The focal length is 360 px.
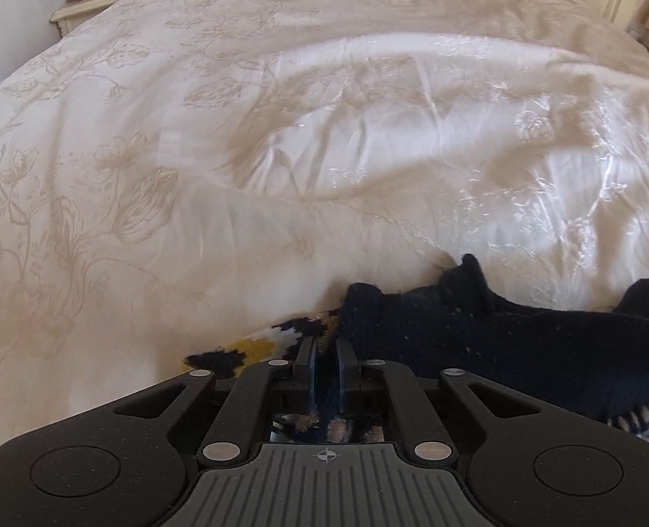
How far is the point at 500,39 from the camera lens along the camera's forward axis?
406mm

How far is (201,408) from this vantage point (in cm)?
7.8

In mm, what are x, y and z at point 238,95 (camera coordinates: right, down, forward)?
(-79, -153, 296)

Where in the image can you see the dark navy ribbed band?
[498,342]

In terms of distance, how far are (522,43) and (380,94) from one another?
346 millimetres

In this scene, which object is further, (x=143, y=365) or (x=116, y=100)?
(x=116, y=100)

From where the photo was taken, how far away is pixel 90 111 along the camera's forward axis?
27.8 centimetres

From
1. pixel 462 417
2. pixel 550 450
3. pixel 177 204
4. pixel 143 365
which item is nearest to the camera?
pixel 550 450

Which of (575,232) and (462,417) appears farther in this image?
(575,232)

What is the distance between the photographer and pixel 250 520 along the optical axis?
43mm

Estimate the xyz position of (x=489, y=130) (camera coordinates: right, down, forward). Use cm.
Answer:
(15.1, -12.2, 28.8)

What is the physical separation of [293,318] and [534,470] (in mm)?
133

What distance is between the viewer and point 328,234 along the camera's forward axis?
19.1 cm

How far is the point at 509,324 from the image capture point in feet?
0.57

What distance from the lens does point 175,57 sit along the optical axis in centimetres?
34.9

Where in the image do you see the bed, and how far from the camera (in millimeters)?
[281, 135], 234 millimeters

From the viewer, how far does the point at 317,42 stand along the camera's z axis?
0.35 m

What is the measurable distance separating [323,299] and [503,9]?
0.85 metres

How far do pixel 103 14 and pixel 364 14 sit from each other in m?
0.49
